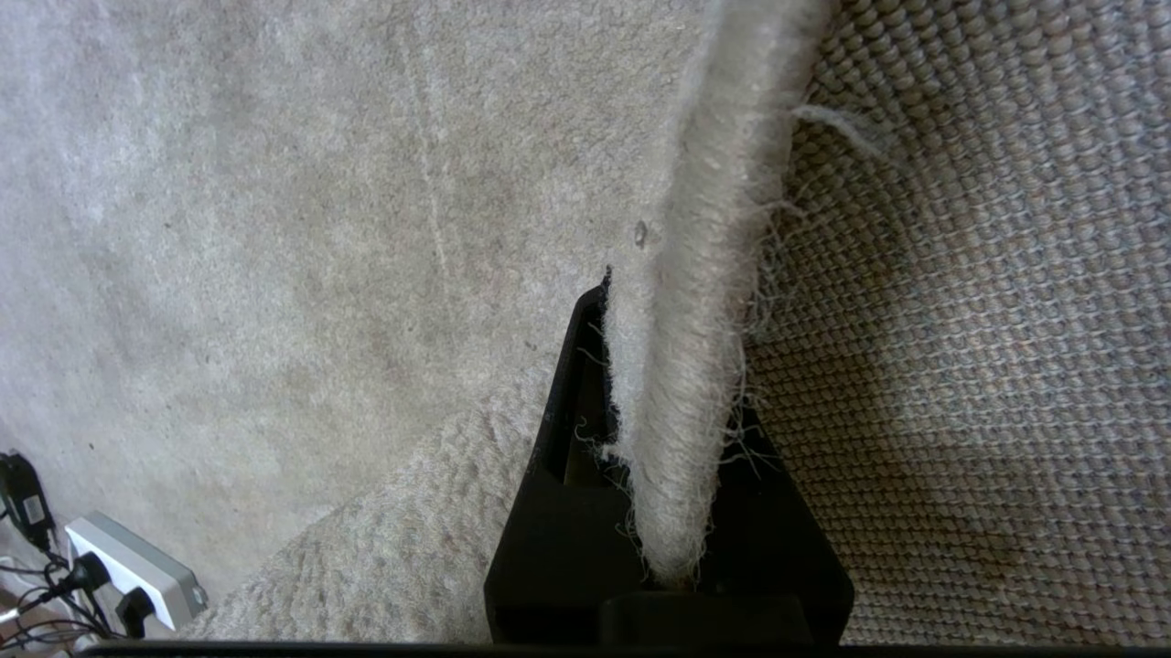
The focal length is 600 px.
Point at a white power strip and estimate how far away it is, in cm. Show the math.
Location: (140, 567)
Endpoints: (119, 590), (151, 545)
Size in pixels = √((151 − 119)² + (590 − 545)²) = 55 px
Actual size ≈ 5.8 cm
Distance = focal length × actual size ÷ size in pixels = 600 × 5.8 ÷ 55 = 63.3 cm
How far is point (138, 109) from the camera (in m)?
0.381
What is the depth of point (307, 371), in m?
0.380
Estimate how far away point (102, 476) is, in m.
0.676
